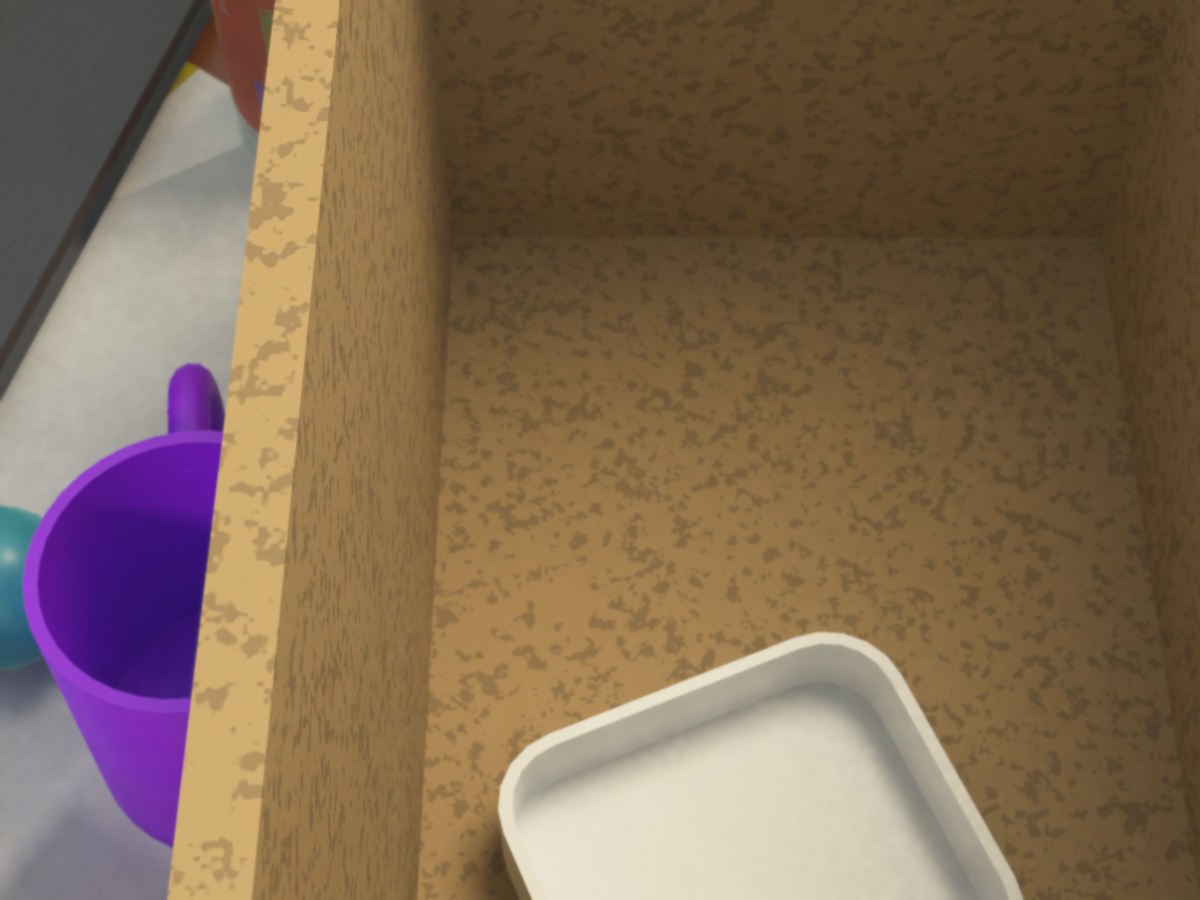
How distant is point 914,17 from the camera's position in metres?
0.52

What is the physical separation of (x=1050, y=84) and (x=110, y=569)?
0.26 m

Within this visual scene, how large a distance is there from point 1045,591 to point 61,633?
0.24m

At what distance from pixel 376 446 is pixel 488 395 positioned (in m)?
0.17

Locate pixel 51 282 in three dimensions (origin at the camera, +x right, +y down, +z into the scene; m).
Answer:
(-0.148, -0.045, 0.575)

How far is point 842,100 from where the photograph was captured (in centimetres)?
54.3

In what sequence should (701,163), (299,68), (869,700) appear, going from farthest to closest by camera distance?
(701,163) > (869,700) > (299,68)

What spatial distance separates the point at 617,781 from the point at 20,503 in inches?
6.82

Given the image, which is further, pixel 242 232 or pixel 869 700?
pixel 242 232

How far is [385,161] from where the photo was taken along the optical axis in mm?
413

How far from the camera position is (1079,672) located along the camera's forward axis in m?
0.52

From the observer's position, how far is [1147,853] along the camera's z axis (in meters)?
0.49

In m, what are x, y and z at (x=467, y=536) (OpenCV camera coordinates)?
(-0.034, 0.022, 0.539)

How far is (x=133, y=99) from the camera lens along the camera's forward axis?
0.61 metres

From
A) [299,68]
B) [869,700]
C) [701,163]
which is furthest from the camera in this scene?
[701,163]

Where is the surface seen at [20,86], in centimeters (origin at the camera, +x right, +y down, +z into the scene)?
(-16.6, -10.4, 60.9)

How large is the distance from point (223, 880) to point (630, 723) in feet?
0.77

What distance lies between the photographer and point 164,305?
1.910 ft

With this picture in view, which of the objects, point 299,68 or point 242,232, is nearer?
point 299,68

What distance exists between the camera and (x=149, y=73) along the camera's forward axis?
2.007ft

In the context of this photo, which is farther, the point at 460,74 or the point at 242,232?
the point at 242,232

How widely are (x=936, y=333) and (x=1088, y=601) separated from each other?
0.287 ft

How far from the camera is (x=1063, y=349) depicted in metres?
0.57
